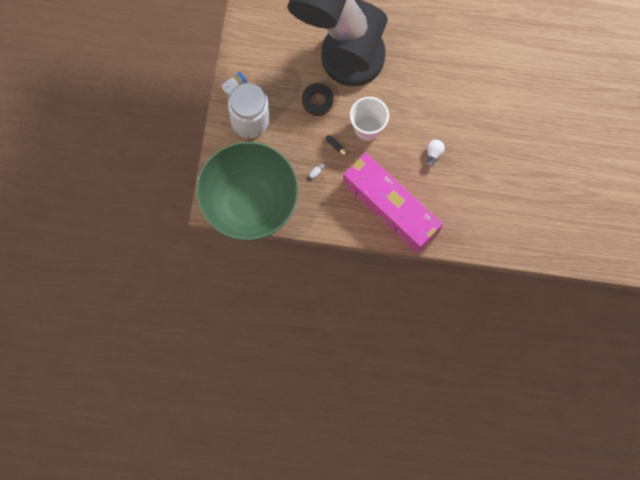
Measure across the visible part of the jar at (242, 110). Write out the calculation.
Real span ≈ 7.2 cm
Edge pixels: (229, 111), (267, 109)
Span in the image = √((267 - 229)² + (111 - 109)²) = 38 px
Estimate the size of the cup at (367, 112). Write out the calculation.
Real span ≈ 8.2 cm
Edge pixels: (363, 98), (376, 136)
Span in the image = √((376 - 363)² + (136 - 98)²) = 40 px
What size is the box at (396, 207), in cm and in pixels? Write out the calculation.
Real span ≈ 20.6 cm
Edge pixels: (352, 166), (430, 239)
Span in the image = √((430 - 352)² + (239 - 166)²) = 107 px
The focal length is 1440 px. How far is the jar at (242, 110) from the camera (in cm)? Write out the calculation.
Depth = focal length · real span / span in the image = 1440 · 7.2 / 38 = 272.8 cm
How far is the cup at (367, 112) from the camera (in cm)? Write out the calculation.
Depth = focal length · real span / span in the image = 1440 · 8.2 / 40 = 295.2 cm
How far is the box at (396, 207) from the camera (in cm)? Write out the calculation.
Depth = focal length · real span / span in the image = 1440 · 20.6 / 107 = 277.2 cm
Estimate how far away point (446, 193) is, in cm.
281.4
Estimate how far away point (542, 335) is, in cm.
338.6
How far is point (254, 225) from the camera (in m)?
2.79
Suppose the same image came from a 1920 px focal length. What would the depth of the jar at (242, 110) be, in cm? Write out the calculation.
Depth = focal length · real span / span in the image = 1920 · 7.2 / 38 = 363.8 cm
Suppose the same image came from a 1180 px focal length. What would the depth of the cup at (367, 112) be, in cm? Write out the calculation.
Depth = focal length · real span / span in the image = 1180 · 8.2 / 40 = 241.9 cm
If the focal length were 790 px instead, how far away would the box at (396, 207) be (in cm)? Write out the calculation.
Depth = focal length · real span / span in the image = 790 · 20.6 / 107 = 152.1 cm
